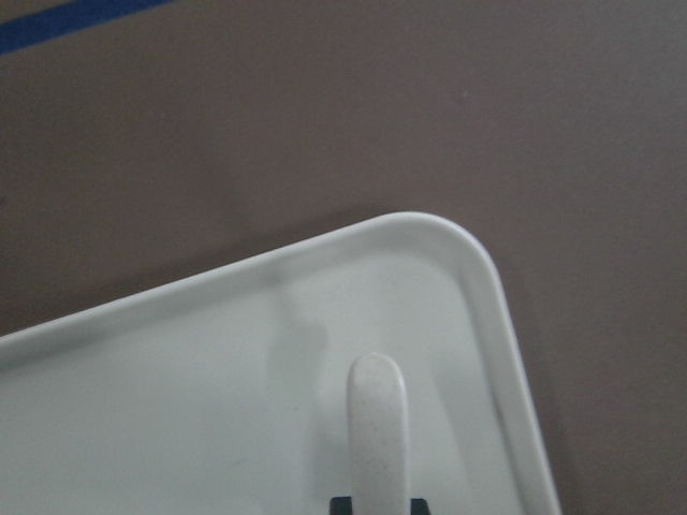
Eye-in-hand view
The distance between the camera and point (519, 56) comes out to 182 millimeters.
Measured point to point, point (450, 267) and point (344, 408) are 62 millimeters apart.
The distance between the camera and point (671, 158) comes out to 188 millimeters.
Measured in 3D, the distance from point (227, 306) to point (490, 378) is 97 millimeters.
